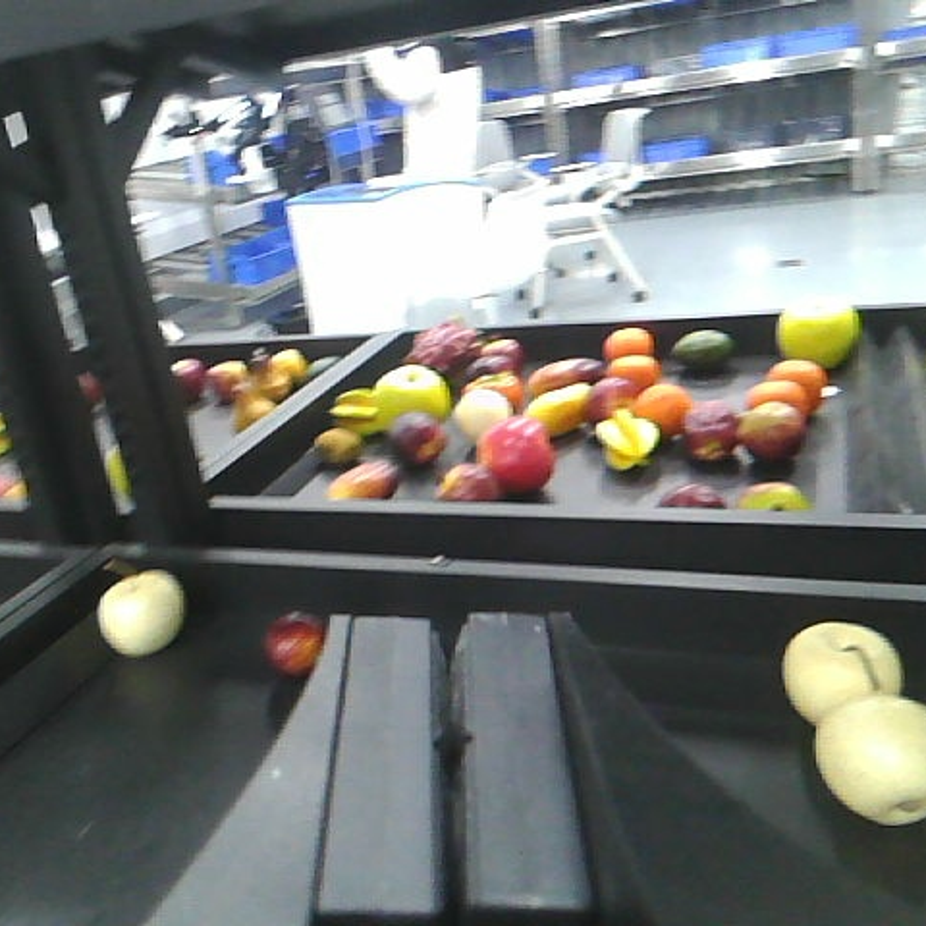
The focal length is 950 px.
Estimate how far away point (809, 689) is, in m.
0.70
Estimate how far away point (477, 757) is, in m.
0.09
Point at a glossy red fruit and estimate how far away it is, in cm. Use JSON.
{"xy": [298, 635], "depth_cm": 87.9}
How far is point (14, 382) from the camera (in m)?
1.04
